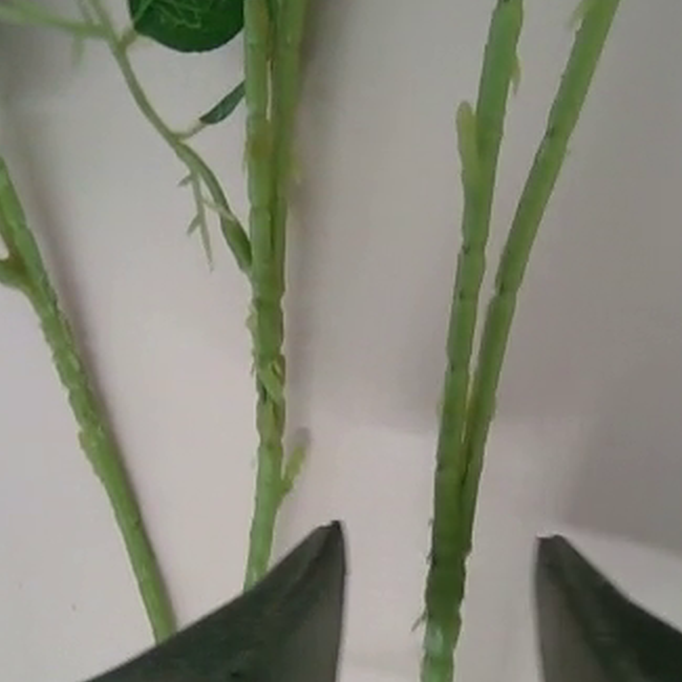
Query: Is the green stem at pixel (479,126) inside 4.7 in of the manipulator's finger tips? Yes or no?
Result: Yes
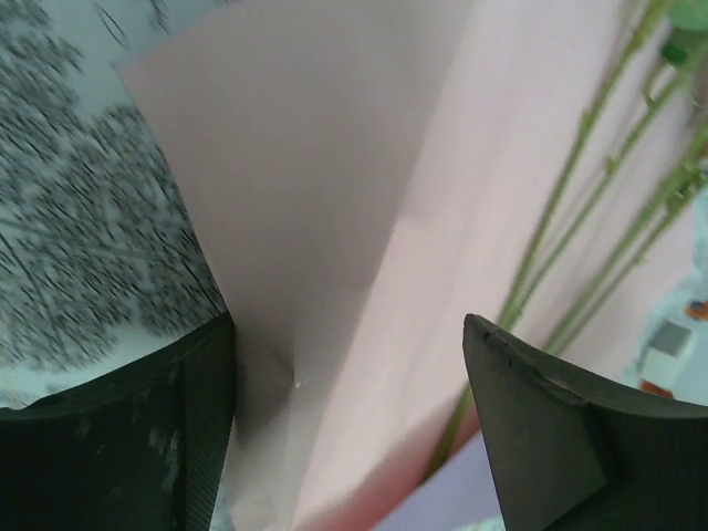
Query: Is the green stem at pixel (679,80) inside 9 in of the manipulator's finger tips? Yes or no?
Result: No
